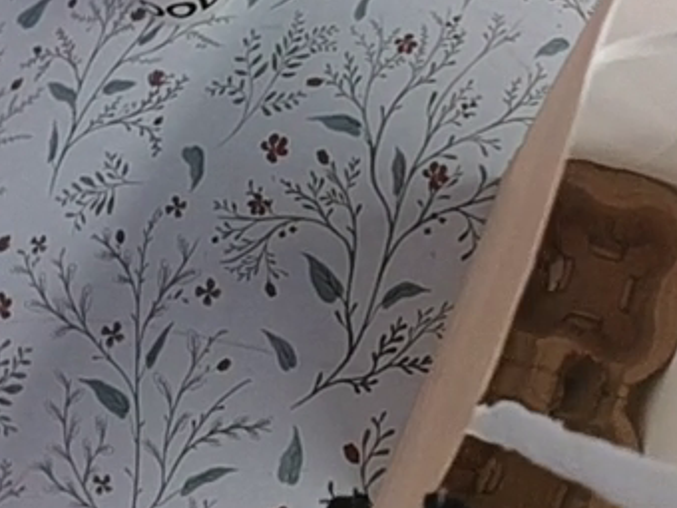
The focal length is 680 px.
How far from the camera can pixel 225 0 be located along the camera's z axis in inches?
16.59

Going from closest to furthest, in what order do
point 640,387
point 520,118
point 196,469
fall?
point 640,387 < point 196,469 < point 520,118

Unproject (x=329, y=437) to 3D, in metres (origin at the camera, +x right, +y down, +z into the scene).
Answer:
(-0.006, 0.099, 0.360)

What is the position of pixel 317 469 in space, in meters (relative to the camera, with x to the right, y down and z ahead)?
(-0.012, 0.117, 0.357)

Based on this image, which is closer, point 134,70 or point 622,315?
point 622,315

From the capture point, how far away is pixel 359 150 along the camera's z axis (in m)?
0.39

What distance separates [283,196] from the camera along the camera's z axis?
39.0cm

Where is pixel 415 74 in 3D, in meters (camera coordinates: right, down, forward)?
(0.046, -0.109, 0.402)

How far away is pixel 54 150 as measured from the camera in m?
0.41

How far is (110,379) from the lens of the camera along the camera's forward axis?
0.37 m

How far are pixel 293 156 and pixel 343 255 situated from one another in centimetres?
6.7

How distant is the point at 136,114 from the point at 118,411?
0.592 feet

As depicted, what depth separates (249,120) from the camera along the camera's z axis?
40.2 cm

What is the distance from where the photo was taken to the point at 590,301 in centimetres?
34.0

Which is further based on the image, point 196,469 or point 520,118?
point 520,118

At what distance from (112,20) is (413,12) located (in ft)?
0.67

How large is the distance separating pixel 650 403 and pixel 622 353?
0.03 metres

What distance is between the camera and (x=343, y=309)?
37.4 centimetres

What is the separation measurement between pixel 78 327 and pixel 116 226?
65mm

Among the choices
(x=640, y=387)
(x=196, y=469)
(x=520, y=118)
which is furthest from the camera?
(x=520, y=118)

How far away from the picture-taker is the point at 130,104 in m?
0.41
